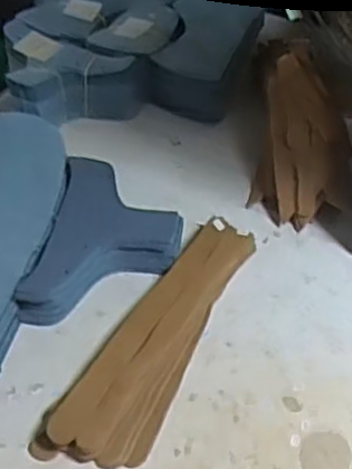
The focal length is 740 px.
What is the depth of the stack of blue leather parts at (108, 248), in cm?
51.8
